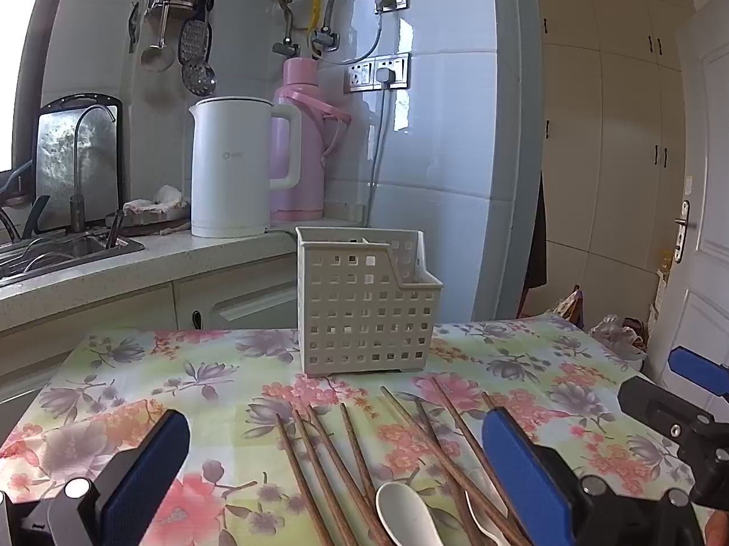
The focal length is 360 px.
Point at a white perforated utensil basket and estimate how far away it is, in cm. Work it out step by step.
Pixel: (363, 309)
Endpoints: (297, 302), (438, 302)
Span in pixels = 438 - 297 = 141 px
Physical span ≈ 14.8 cm
Distance from the camera = focal length * physical span / span in pixels = 360 * 14.8 / 141 = 37.8 cm
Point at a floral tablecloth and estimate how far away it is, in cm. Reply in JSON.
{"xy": [199, 394], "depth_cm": 32.8}
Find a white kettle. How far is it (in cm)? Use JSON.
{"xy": [234, 165], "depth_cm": 54.5}
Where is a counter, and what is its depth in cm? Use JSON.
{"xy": [50, 292], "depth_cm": 34.6}
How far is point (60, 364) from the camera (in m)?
0.399
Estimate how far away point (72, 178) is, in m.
0.681
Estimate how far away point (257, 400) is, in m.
0.339
